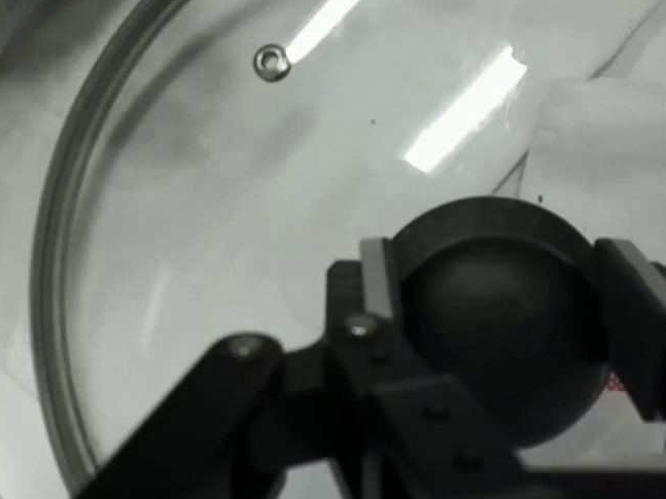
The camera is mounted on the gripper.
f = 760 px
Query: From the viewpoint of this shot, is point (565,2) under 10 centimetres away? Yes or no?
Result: no
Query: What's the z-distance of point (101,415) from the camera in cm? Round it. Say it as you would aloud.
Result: twenty-five centimetres
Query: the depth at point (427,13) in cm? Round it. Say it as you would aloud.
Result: twenty-four centimetres
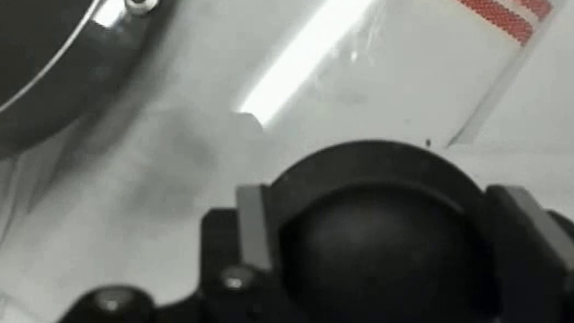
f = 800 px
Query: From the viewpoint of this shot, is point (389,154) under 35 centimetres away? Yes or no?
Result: yes
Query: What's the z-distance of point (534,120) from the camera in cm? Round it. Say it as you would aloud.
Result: thirty-nine centimetres
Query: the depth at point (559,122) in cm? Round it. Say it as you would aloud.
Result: thirty-nine centimetres
